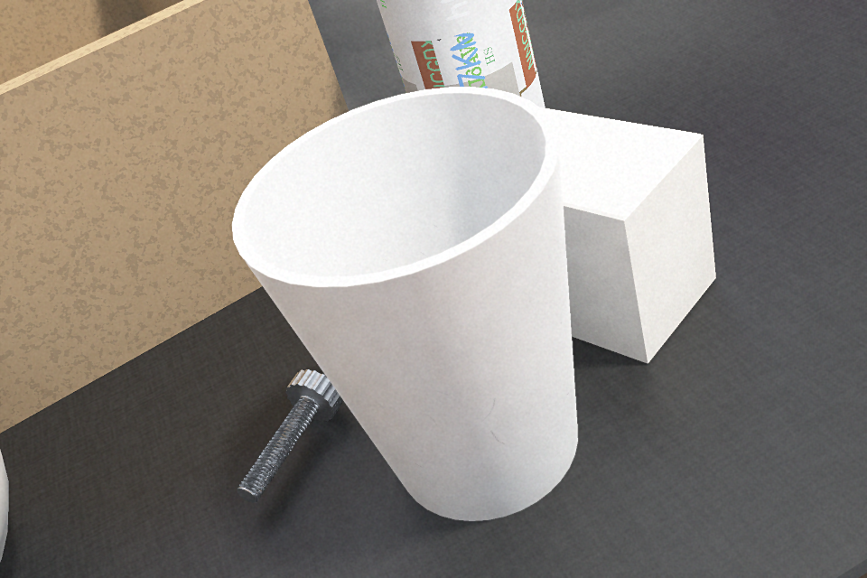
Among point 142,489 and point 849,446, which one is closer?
point 849,446

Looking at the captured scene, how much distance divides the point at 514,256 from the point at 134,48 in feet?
0.619

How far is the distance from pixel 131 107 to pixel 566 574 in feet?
0.731

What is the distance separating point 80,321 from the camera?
0.355m

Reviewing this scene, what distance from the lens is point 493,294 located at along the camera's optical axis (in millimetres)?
203

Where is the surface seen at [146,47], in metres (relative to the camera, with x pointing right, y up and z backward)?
(-0.103, 0.087, -0.320)

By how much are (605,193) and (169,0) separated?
392mm

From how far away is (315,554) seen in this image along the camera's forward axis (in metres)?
0.272

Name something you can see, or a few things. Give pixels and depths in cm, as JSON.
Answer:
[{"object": "bolt", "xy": [307, 407], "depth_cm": 30.5}]

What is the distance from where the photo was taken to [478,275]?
19.7 cm

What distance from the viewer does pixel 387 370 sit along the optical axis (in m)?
0.214

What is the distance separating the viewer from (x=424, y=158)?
0.861ft

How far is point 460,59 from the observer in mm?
326

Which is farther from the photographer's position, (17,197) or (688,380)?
(17,197)

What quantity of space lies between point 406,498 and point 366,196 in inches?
3.74

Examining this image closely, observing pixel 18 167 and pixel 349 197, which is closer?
pixel 349 197

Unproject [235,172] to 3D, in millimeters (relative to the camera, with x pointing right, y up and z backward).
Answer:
(-80, 47, -359)

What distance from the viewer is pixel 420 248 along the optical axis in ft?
0.913
